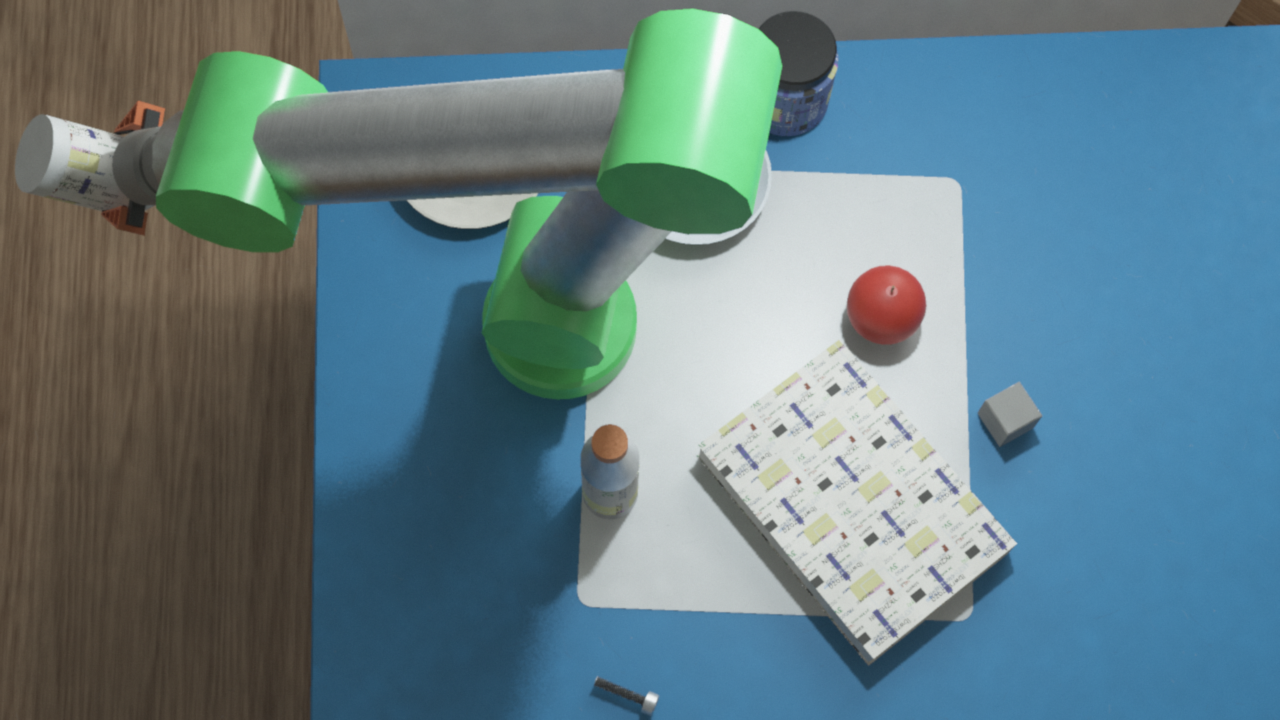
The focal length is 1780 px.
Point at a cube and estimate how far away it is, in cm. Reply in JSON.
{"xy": [1009, 414], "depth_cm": 159.7}
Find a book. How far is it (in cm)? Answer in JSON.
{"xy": [854, 500], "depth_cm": 157.1}
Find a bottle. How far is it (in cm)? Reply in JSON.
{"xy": [69, 164], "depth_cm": 146.5}
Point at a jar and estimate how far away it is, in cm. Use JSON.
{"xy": [801, 70], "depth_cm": 163.7}
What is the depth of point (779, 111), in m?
1.68
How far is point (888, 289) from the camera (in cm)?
160.3
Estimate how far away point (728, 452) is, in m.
1.58
